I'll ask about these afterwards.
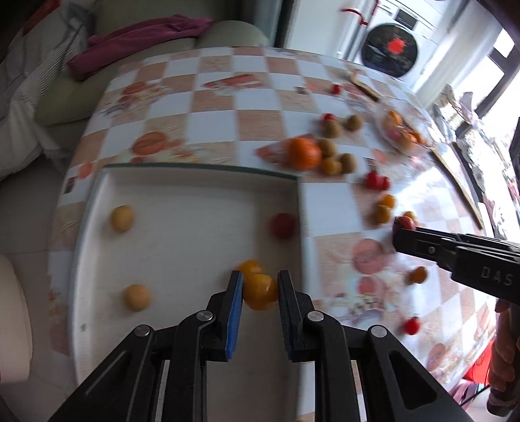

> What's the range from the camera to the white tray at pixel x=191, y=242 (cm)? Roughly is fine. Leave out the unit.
18
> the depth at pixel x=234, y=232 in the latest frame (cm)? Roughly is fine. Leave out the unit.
19
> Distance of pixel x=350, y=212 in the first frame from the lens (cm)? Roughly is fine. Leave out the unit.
22
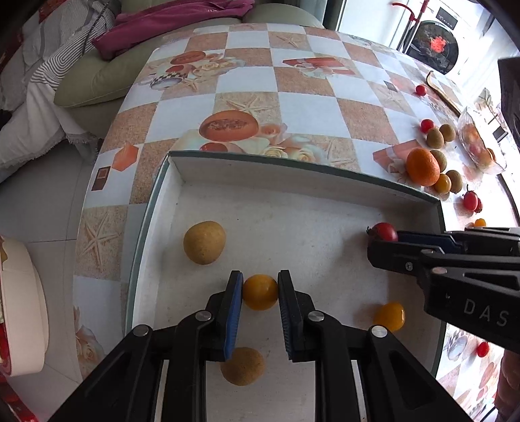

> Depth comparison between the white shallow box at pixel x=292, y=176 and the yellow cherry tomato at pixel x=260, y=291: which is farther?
white shallow box
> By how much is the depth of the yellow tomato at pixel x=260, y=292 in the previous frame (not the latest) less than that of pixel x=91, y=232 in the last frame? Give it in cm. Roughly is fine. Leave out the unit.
3
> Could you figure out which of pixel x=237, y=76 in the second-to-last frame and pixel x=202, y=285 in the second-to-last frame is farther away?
pixel x=237, y=76 in the second-to-last frame
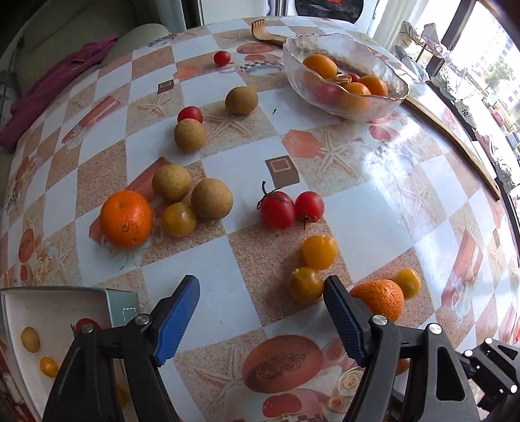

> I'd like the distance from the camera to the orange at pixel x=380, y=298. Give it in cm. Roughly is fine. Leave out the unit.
9
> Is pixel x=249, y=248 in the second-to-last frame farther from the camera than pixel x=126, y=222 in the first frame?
no
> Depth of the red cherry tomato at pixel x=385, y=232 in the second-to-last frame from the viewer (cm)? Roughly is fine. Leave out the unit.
12
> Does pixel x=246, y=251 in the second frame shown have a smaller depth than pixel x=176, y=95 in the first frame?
yes
